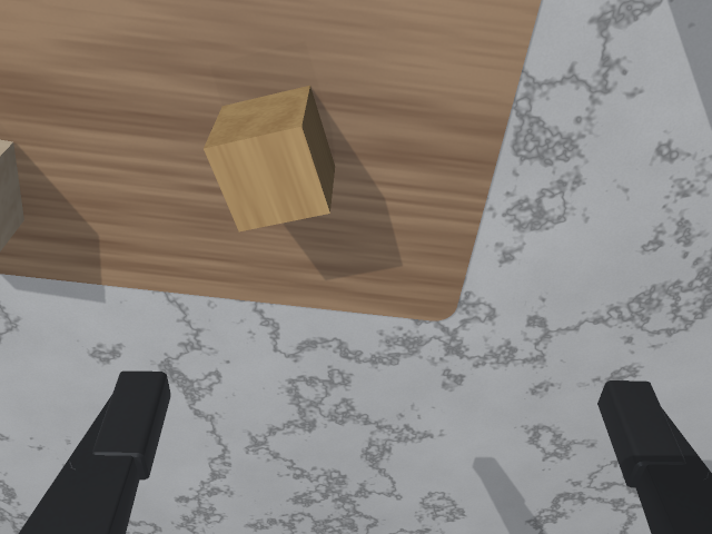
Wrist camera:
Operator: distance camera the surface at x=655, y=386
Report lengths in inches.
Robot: 11.4 inches.
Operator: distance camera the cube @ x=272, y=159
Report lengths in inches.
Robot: 7.7 inches.
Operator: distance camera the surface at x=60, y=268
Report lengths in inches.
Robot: 10.2 inches.
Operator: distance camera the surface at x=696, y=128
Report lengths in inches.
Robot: 8.6 inches.
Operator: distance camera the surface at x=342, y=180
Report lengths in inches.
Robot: 9.2 inches.
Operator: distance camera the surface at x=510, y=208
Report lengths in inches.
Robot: 9.4 inches.
